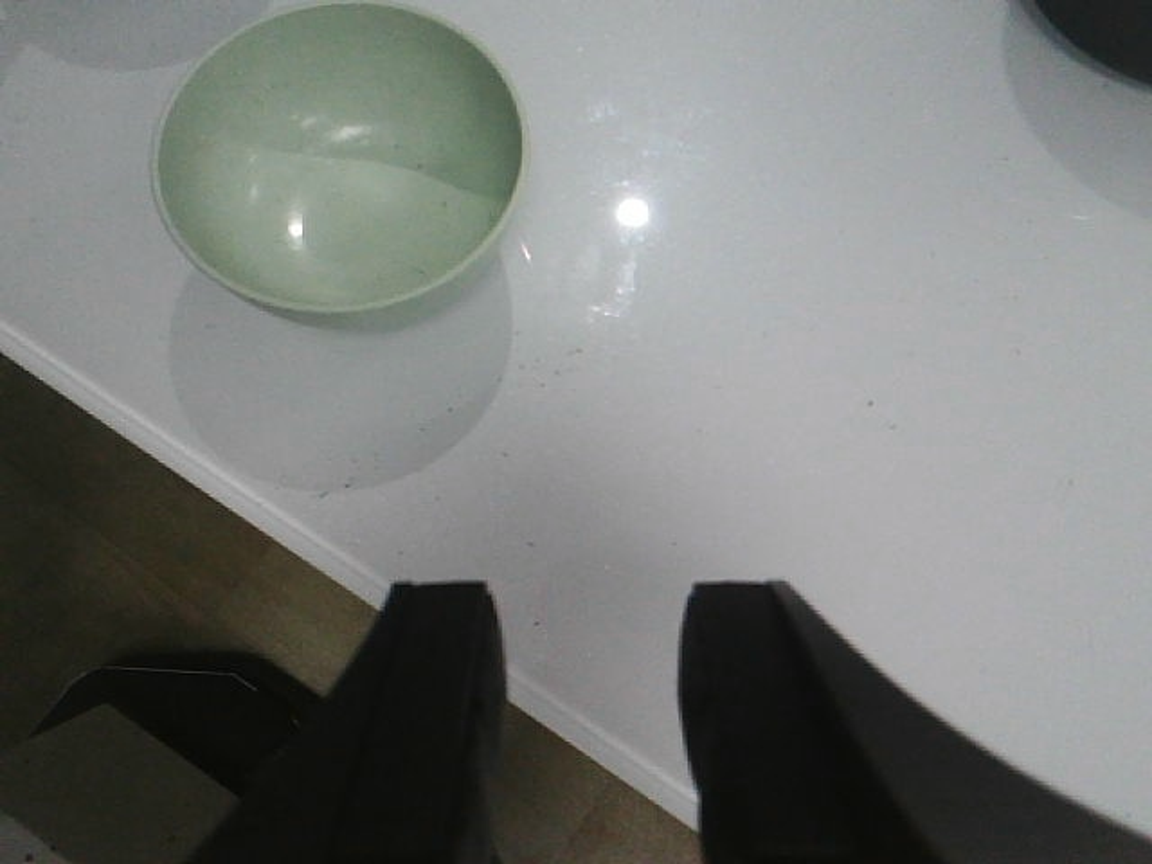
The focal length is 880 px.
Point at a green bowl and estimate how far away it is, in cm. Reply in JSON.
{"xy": [339, 152], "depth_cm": 37.1}
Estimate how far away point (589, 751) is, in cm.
31.1
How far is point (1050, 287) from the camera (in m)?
0.378
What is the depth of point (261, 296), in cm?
30.0
